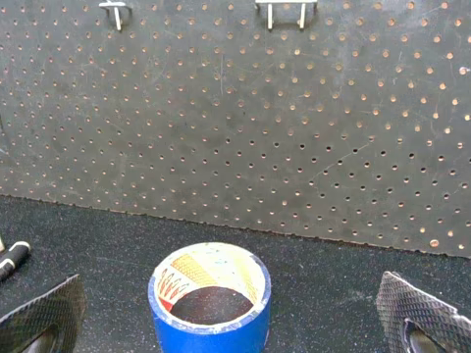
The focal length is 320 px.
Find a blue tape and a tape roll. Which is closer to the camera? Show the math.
Blue tape: at (238, 337), depth ~ 20.9 cm
Tape roll: at (210, 273), depth ~ 28.5 cm
Depths: 20.9 < 28.5
Closer: blue tape
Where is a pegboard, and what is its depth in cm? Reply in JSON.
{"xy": [349, 130], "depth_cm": 31.2}
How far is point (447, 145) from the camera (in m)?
0.30
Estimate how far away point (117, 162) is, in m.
0.39
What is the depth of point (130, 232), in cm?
37.4
